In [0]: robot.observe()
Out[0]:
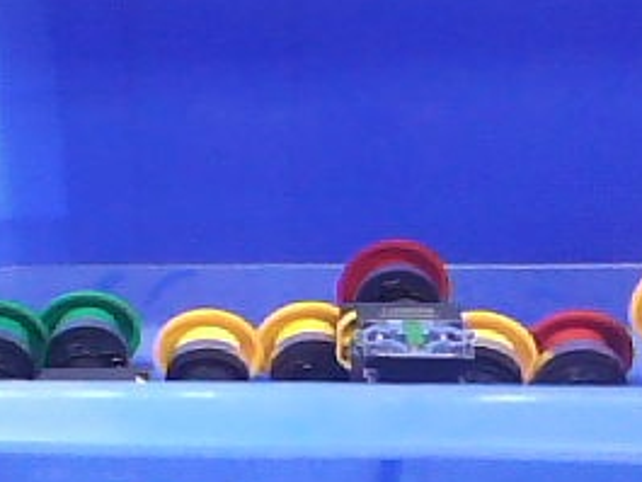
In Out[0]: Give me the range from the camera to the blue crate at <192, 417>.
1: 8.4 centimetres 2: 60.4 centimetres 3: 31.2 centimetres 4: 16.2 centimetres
4
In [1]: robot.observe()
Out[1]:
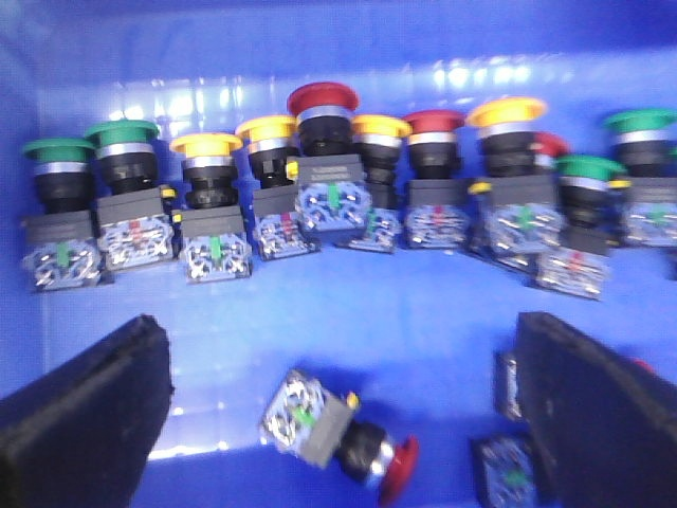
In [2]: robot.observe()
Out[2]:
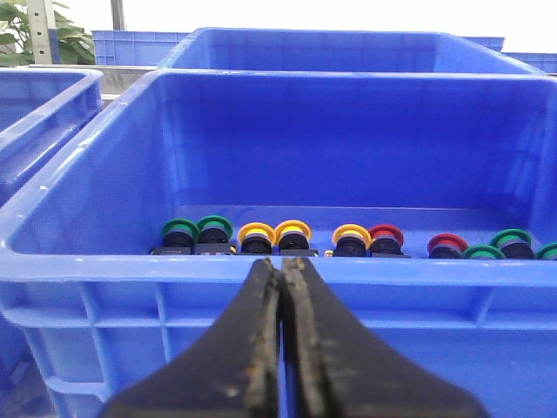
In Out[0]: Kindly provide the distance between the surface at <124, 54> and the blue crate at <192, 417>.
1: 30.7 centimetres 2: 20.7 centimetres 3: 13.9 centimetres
1
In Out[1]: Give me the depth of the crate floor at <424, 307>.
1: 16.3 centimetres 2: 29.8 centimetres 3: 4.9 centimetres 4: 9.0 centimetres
2
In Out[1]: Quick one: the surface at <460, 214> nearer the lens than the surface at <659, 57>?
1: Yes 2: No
1
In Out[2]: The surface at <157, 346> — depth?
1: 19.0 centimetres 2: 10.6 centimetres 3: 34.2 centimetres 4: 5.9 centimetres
1
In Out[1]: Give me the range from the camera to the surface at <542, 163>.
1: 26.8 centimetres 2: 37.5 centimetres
1
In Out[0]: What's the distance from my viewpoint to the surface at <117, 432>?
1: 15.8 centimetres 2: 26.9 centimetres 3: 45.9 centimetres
1
